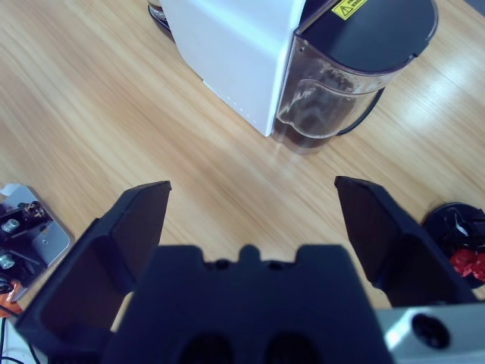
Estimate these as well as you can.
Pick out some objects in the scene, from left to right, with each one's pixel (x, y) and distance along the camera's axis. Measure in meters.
white coffee machine: [301, 73]; 0.174 m
black round base: [436, 224]; 0.286 m
red plastic part: [463, 260]; 0.247 m

